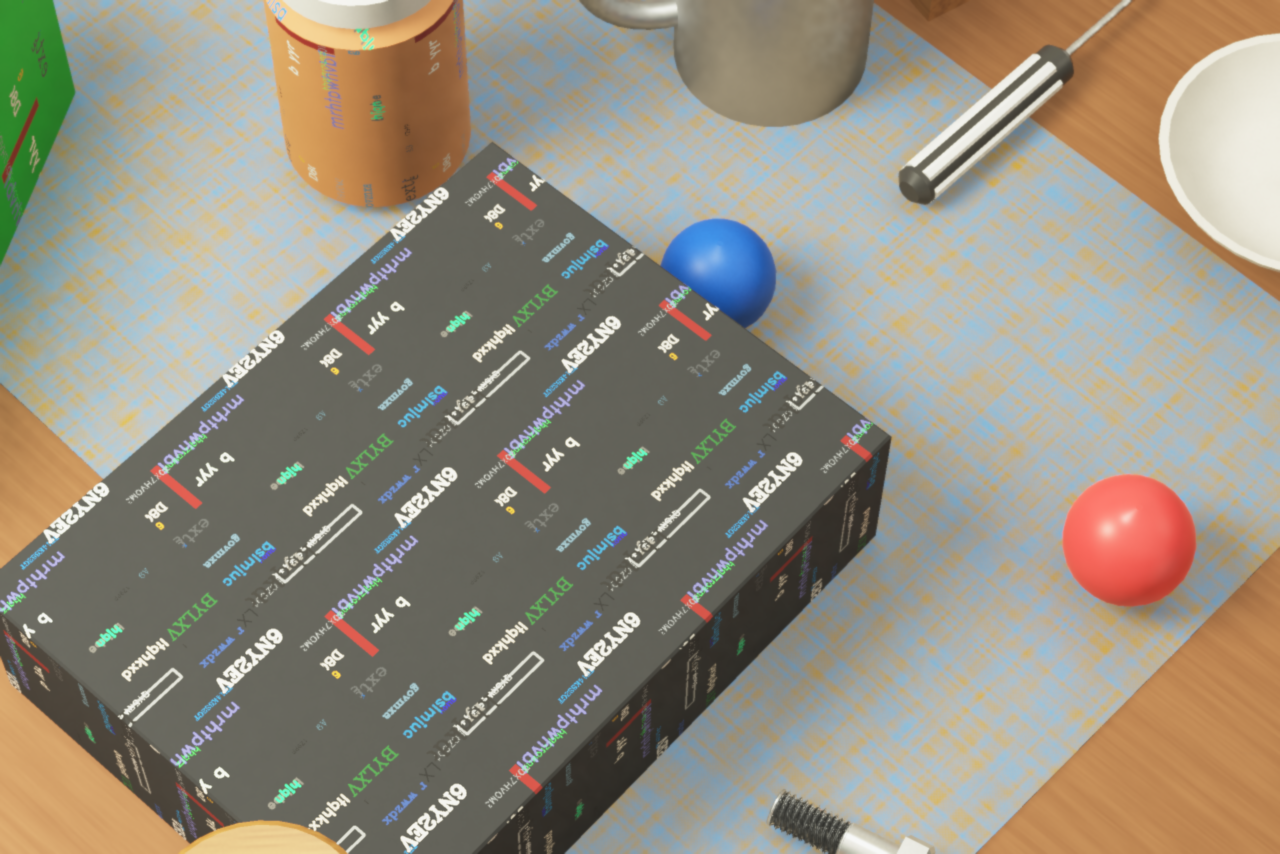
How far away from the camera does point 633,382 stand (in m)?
0.868

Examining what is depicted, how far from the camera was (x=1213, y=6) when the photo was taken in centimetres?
102.3

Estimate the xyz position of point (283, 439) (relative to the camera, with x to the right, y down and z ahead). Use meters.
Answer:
(-0.103, 0.004, 0.856)

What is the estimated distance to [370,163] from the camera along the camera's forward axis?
0.946 m

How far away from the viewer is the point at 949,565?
90.6cm

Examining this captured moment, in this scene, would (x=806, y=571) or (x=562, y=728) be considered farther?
(x=806, y=571)

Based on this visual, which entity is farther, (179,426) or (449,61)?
(449,61)

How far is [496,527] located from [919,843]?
0.492 ft

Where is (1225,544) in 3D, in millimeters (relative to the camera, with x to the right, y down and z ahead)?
(181, 36, 911)

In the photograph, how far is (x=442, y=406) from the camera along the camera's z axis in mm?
862

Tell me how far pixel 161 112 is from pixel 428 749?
0.289 m

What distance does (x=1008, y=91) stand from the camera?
983 millimetres

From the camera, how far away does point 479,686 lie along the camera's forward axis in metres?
0.815

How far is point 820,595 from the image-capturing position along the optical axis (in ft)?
2.952

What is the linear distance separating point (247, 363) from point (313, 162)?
0.360 ft

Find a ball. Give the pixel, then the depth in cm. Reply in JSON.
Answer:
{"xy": [724, 267], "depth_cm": 92.0}

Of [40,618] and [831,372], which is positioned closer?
[40,618]

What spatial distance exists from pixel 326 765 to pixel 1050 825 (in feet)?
0.705
